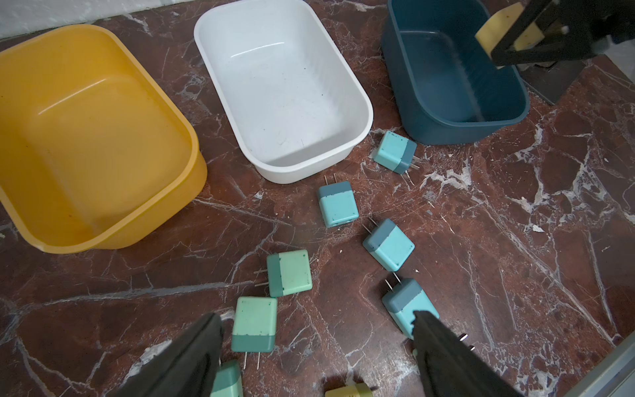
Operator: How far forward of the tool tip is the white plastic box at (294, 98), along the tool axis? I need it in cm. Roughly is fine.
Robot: 30
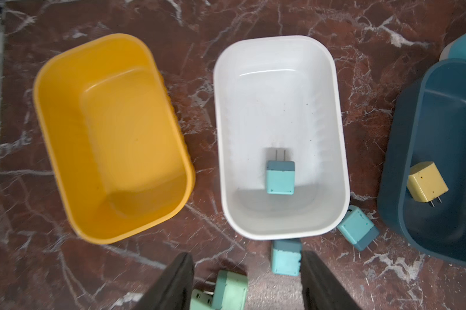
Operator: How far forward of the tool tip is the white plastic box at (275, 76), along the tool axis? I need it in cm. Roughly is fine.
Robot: 28
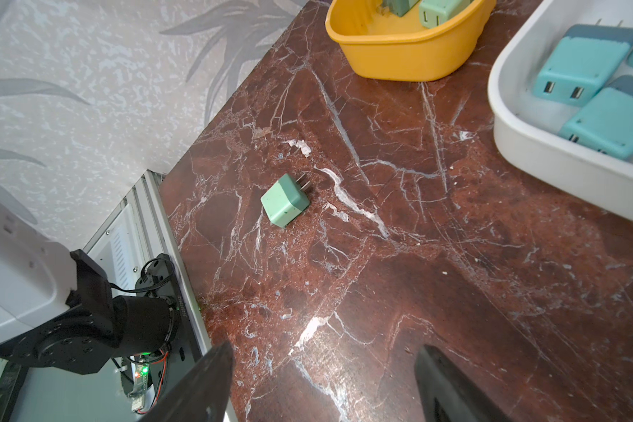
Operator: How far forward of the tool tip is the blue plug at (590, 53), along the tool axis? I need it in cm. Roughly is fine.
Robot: 15
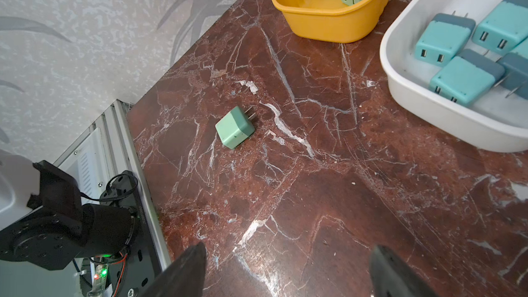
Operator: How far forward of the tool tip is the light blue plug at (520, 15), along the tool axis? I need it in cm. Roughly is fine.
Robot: 18
